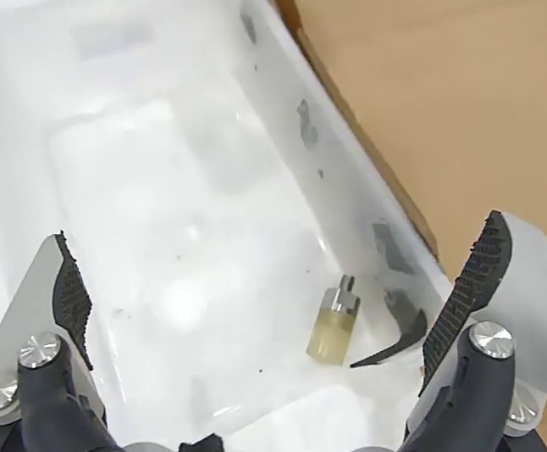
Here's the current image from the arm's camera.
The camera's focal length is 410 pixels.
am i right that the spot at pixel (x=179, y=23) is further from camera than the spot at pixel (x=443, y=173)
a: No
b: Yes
b
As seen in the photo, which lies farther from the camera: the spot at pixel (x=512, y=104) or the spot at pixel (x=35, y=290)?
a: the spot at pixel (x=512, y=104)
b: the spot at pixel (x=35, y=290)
a
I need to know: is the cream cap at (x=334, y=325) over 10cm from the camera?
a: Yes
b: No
a
